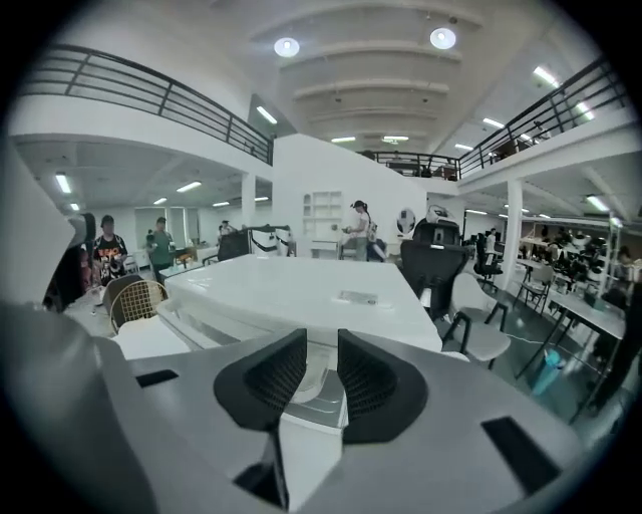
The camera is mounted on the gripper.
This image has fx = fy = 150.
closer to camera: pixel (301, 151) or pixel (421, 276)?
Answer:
I'd say pixel (421, 276).
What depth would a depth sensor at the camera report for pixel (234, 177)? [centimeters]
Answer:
Roughly 332 cm from the viewpoint.
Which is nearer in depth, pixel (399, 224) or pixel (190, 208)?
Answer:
Looks like pixel (399, 224).
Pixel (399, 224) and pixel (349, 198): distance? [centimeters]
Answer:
Estimated: 131 cm.
